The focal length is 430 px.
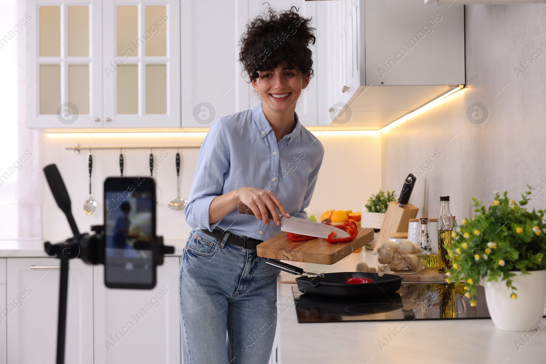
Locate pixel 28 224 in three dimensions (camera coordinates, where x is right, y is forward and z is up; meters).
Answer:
(-1.39, 2.43, -0.24)

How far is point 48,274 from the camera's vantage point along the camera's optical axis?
6.67 feet

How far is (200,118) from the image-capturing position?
2213 millimetres

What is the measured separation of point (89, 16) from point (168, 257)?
1.30 m

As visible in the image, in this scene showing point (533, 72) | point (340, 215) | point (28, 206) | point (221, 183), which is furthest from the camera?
point (28, 206)

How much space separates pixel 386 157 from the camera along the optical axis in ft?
7.86

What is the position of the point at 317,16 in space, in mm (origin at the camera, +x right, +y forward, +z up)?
(232, 2225, 864)

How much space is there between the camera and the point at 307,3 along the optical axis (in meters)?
2.23

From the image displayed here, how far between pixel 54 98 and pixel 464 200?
6.58 feet

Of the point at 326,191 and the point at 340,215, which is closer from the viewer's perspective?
the point at 340,215

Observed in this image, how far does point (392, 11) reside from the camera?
1.20 meters

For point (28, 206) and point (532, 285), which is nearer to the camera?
point (532, 285)

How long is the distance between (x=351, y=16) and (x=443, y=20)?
12.2 inches

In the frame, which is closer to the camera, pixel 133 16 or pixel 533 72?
pixel 533 72

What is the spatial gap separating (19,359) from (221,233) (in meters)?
1.59

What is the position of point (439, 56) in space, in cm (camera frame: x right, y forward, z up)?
(48, 122, 36)

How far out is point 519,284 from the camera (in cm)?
68

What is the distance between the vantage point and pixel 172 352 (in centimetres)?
205

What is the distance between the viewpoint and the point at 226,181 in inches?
45.0

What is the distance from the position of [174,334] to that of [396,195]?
1.27 meters

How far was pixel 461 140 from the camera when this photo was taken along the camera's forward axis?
1320 millimetres

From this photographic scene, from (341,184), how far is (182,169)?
959 millimetres

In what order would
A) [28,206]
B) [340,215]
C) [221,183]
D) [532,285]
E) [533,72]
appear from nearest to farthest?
1. [532,285]
2. [533,72]
3. [221,183]
4. [340,215]
5. [28,206]
